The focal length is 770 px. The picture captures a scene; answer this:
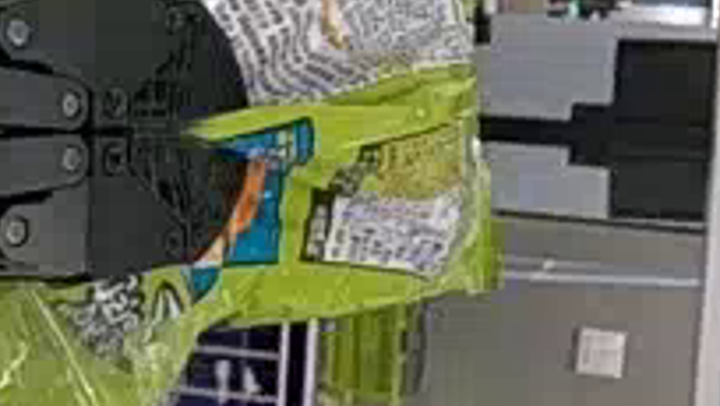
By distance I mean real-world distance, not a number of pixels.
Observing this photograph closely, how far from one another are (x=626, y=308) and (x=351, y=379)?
0.75 metres

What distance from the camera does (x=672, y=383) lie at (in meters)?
1.99

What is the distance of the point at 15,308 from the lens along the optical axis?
179 mm

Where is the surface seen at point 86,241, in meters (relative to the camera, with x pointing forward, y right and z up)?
(0.159, -0.051, -0.007)

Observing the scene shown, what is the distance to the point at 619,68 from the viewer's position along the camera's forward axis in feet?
4.31

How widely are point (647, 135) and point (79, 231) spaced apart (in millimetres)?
1213

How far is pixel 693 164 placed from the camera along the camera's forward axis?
1281 millimetres

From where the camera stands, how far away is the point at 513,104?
2.11 m

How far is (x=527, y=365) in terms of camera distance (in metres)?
2.14

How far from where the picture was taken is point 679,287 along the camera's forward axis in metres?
1.96

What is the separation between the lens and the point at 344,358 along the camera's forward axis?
1943 mm

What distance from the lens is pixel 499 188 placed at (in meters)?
2.15

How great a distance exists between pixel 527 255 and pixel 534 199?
166 mm

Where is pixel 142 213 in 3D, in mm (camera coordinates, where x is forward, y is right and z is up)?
(171, -44, -2)

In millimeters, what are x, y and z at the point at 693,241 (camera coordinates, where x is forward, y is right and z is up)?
(1969, 902, -111)
